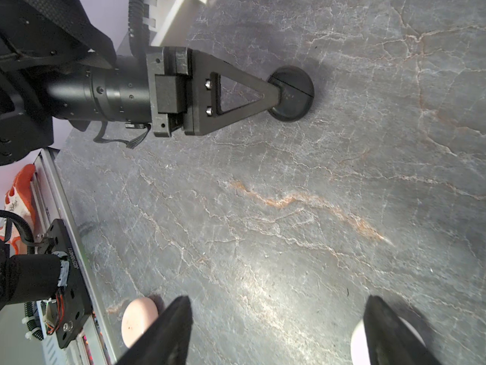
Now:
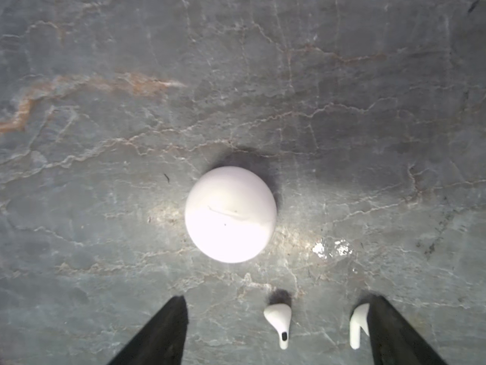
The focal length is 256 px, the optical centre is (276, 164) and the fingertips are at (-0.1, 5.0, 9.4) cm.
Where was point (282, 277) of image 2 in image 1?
out of view
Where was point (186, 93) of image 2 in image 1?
[391, 250]
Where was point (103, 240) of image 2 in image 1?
[279, 301]
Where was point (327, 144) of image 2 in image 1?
out of view
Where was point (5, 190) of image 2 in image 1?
[246, 232]
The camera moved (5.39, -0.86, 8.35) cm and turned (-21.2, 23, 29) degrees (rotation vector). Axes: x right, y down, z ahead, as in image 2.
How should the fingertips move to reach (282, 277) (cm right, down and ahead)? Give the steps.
In image 1: out of view, so can't triangulate
Depth: about 15.7 cm
Right of the camera: about 0.3 cm
Down from the camera: about 6.5 cm
From the fingertips = (right, down, depth) - fingertips = (0.3, 6.5, 15.7) - (-0.1, 5.0, 9.4) = (0.4, 1.5, 6.3) cm
Would the fingertips close on that exact spot? no
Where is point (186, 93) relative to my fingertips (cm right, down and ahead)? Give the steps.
In image 1: (391, 250)
Lens distortion: small
Without the rotation = (391, 250) rotated by (21.2, -23, -29) degrees = (284, 117)
Disparity in x = 284 - 186 = 98 px
Pixels from centre = 284 - 276 = 8 px
Depth = (focal length * move right - pixels from centre * move ahead) / disparity = (256 * 5.39 - 8 * 8.35) / 98 = (1379.84 - 66.8) / 98 = 1313.04 / 98 = 13.4 cm
Right of the camera: about -4.7 cm
Down from the camera: about -3.5 cm
From the fingertips = (right, down, depth) - fingertips = (-4.7, -3.5, 13.4) - (-0.1, 5.0, 9.4) = (-4.6, -8.5, 4.0) cm
Would the fingertips close on that exact spot? no
